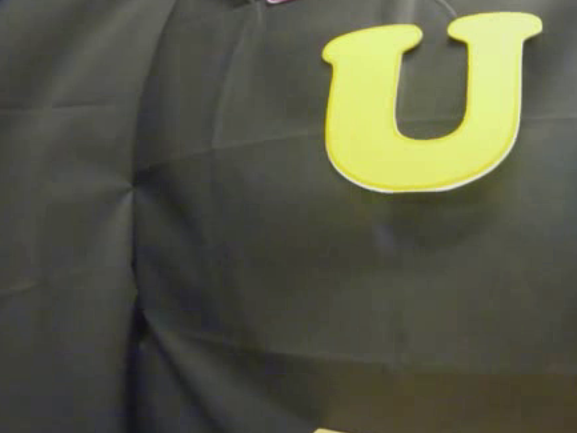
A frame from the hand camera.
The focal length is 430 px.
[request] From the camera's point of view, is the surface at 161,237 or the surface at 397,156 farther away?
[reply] the surface at 161,237
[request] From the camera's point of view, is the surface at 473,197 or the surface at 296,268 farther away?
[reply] the surface at 296,268
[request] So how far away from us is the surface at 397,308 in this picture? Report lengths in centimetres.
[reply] approx. 58.7 cm
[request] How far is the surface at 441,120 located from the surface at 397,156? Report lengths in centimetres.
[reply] approx. 8.4 cm
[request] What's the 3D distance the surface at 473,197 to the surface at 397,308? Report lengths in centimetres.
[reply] approx. 21.0 cm
